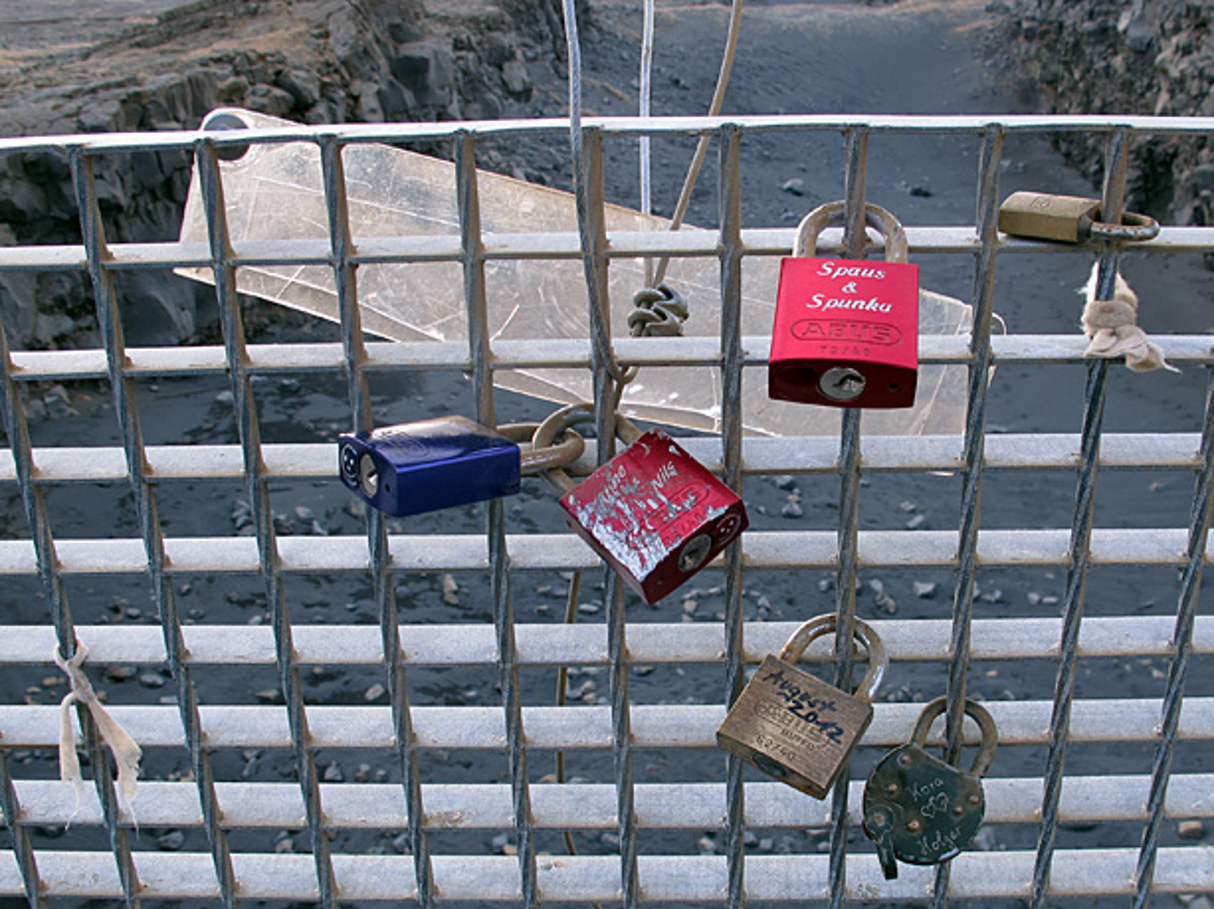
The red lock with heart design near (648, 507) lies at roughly 50.8 centimeters from the camera.
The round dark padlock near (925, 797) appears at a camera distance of 55.1 centimeters.
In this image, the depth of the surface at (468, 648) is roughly 58.0 centimeters.
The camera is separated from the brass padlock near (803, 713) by 53.4 centimeters.
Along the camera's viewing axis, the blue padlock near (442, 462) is 49.9 centimeters out.
